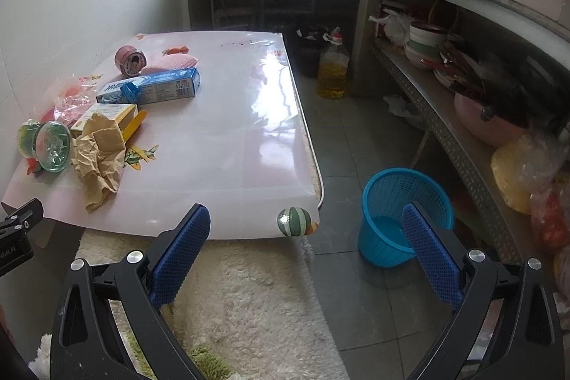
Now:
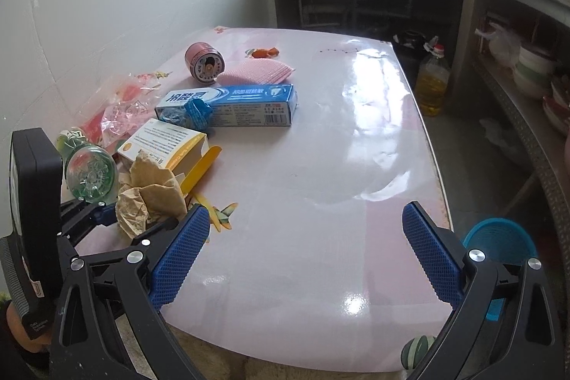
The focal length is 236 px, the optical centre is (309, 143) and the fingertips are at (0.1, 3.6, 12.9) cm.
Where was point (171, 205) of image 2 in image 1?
[115, 143]
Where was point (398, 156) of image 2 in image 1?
[271, 105]
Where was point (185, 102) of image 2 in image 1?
[120, 87]
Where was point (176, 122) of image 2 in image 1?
[114, 101]
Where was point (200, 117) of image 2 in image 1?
[132, 95]
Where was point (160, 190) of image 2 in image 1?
[108, 133]
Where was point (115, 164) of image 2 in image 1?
[70, 136]
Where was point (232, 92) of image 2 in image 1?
[153, 77]
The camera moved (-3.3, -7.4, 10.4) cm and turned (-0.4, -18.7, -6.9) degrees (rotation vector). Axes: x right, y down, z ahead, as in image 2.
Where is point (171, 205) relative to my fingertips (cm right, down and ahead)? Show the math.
In image 1: (115, 143)
Lens distortion: too large to triangulate
Depth by eye: about 17.3 cm
Right of the camera: about -11.8 cm
Down from the camera: about 5.4 cm
From the fingertips = (right, down, depth) - fingertips = (-11.8, 5.4, 17.3) - (0.1, 3.6, 12.9) = (-11.9, 1.8, 4.4) cm
Between the fingers? no
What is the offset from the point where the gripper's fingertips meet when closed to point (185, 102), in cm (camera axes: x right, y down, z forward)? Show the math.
In image 1: (120, 87)
Lens distortion: too large to triangulate
Depth by eye: about 29.1 cm
Right of the camera: about -17.2 cm
Down from the camera: about -5.7 cm
From the fingertips = (right, down, depth) - fingertips = (-17.2, -5.7, 29.1) - (0.1, 3.6, 12.9) = (-17.3, -9.3, 16.2) cm
Between the fingers? no
